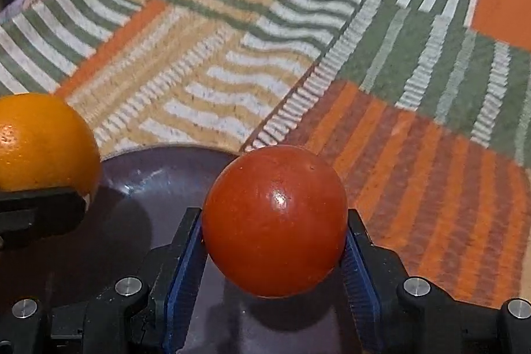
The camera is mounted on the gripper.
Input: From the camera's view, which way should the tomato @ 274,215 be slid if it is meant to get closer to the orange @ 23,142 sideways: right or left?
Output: left
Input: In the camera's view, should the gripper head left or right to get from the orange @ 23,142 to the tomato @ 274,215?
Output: right
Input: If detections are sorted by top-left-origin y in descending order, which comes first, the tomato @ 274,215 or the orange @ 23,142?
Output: the tomato
